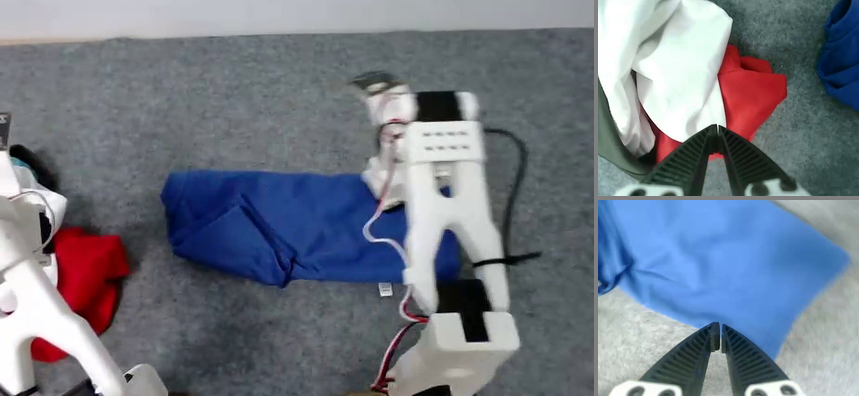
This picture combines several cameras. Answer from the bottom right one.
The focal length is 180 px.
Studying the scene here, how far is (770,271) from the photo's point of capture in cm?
20.1

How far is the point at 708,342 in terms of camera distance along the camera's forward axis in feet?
0.377

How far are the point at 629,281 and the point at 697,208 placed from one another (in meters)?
0.111

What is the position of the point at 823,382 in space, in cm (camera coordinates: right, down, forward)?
(13.9, 12.3, 26.5)

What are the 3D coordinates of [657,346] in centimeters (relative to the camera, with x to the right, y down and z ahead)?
(-9.0, 6.6, 24.4)

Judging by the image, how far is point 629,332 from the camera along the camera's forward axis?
0.236 m

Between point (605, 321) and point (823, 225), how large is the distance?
0.874 ft

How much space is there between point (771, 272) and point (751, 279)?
22 millimetres

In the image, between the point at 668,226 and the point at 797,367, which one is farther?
the point at 797,367

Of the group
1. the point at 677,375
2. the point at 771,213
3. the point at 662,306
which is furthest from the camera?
the point at 662,306

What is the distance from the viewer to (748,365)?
91mm

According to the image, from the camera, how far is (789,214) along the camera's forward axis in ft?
0.580

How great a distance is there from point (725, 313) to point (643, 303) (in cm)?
9.8

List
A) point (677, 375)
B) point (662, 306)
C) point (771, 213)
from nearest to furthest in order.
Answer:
point (677, 375)
point (771, 213)
point (662, 306)

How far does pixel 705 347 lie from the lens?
0.107m

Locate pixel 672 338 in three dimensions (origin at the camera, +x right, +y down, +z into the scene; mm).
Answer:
(-69, 54, 238)

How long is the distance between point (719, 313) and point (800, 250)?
113mm

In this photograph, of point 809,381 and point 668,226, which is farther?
point 809,381

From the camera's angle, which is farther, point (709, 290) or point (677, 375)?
point (709, 290)

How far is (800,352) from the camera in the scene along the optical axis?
244 millimetres

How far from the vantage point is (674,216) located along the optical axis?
18.3 centimetres

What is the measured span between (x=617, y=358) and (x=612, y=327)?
4.9 centimetres

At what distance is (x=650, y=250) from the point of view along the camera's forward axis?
0.197m
